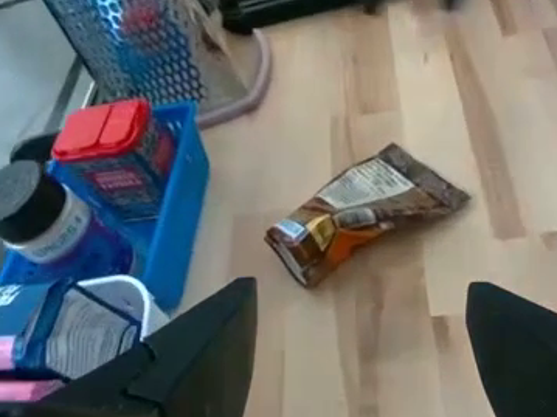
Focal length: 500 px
Can you tell how far the spot at pixel (449, 282) is from the camera, in millimetres?
Looks like 287 mm.

Please report the distance between the lens and the spot at pixel (343, 30). (in millimetres)
Roughly 456 mm.

How far is the spot at pixel (363, 65) to the spot at pixel (494, 379), in millimetres?
Roughly 365 mm.

Give me the depth of the spot at pixel (92, 264). (in millimetres)
Estimated at 316 mm.

Report the depth value at the spot at pixel (539, 59). (in millimetres)
360 mm, roughly.

